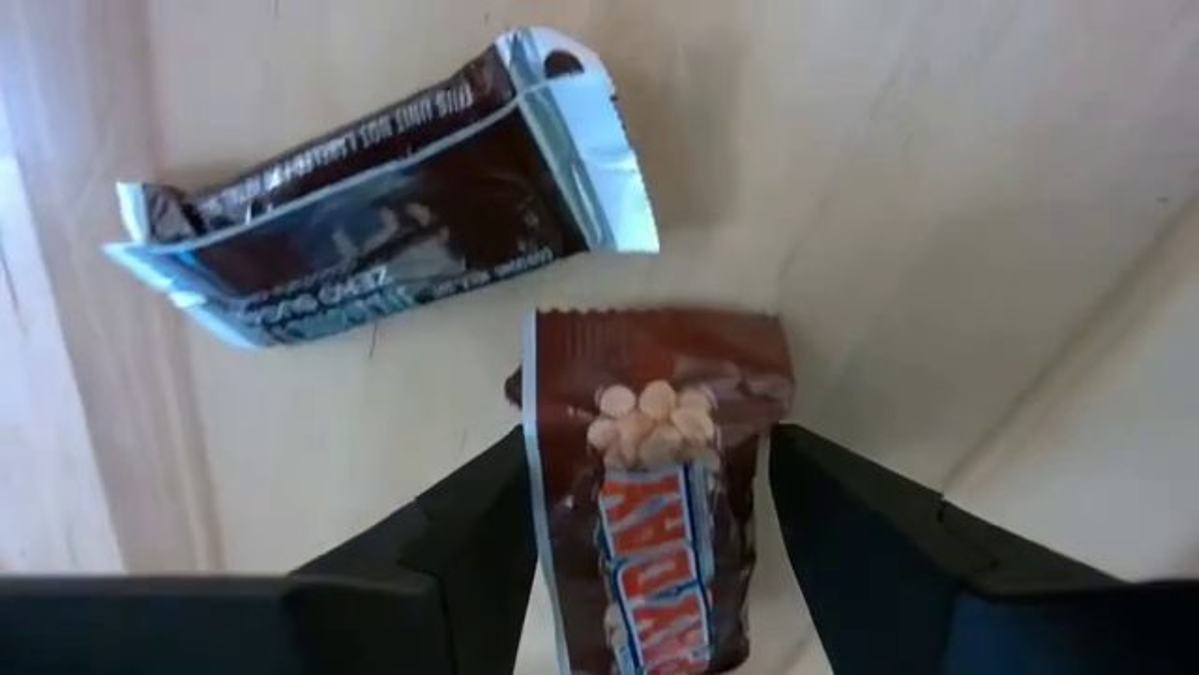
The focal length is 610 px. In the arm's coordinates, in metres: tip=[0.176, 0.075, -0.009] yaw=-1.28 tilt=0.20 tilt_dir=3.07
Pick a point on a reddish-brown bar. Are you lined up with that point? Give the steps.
Reddish-brown bar: at (654, 507)
Going straight down, the gripper lands at: (660, 449)
Gap right in the image ~ -0.001 m
Gap up in the image ~ 0.004 m
Image right, in the arm's axes = (cos(yaw), sin(yaw)) = (cos(-1.28), sin(-1.28)) = (0.287, -0.958)
Image up, in the arm's axes = (-sin(yaw), cos(yaw)) = (0.958, 0.287)
Move = gap right * image right + gap up * image up = -0.001 * (0.287, -0.958) + 0.004 * (0.958, 0.287) = (0.004, 0.002) m
Goal = tip + move = (0.176, 0.075) + (0.004, 0.002) = (0.180, 0.077) m
Length of the move = sqrt(0.004**2 + 0.002**2) = 0.004 m
Lined up (within 0.02 m)? 0.004 < 0.02, so yes
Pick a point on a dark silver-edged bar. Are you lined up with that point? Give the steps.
Dark silver-edged bar: at (375, 197)
Going straight down, the gripper lands at: (660, 449)
Gap right in the image ~ -0.038 m
Gap up in the image ~ 0.049 m
Image right, in the arm's axes = (cos(yaw), sin(yaw)) = (cos(-1.28), sin(-1.28)) = (0.287, -0.958)
Image up, in the arm's axes = (-sin(yaw), cos(yaw)) = (0.958, 0.287)
Move = gap right * image right + gap up * image up = -0.038 * (0.287, -0.958) + 0.049 * (0.958, 0.287) = (0.036, 0.050) m
Goal = tip + move = (0.176, 0.075) + (0.036, 0.050) = (0.212, 0.125) m
Length of the move = sqrt(0.036**2 + 0.050**2) = 0.062 m
Lined up (within 0.02 m)? 0.062 >= 0.02, so no
